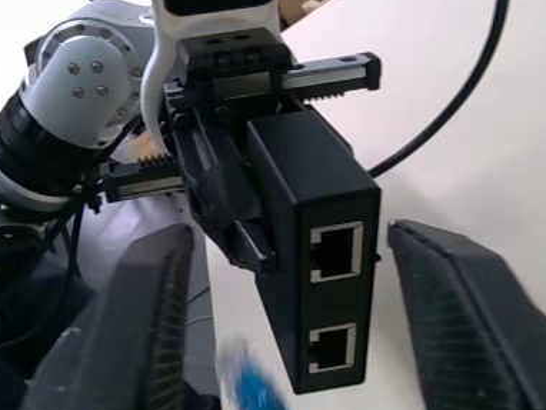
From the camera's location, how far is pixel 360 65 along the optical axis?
0.592 ft

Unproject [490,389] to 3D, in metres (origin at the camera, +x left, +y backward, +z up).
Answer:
(-0.025, -0.067, -0.021)

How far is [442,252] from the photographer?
83 mm

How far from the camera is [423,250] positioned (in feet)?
0.289

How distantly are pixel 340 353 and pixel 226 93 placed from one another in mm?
82

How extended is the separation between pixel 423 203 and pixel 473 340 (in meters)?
0.263

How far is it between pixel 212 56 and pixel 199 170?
40 mm

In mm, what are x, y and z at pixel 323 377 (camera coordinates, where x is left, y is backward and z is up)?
(-13, -145, -44)

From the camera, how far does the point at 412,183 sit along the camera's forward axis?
34.1 cm

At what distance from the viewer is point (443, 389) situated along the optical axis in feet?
0.264

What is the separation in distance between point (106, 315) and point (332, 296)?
0.234ft

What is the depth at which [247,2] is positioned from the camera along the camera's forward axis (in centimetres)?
17.2

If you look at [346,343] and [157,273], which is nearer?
[157,273]

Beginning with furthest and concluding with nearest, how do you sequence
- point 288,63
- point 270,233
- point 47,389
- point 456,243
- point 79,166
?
point 79,166 > point 288,63 > point 270,233 > point 456,243 > point 47,389

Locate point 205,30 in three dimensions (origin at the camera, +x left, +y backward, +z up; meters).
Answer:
(0.022, -0.178, 0.056)

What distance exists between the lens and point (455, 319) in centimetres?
7.6

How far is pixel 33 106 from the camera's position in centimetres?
26.8

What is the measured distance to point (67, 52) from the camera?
253 millimetres

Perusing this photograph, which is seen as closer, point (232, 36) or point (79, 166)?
point (232, 36)

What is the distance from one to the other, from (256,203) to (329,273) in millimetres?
25

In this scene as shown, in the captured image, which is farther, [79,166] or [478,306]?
[79,166]

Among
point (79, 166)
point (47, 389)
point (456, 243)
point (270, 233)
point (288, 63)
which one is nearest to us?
point (47, 389)

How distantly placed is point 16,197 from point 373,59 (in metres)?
0.212
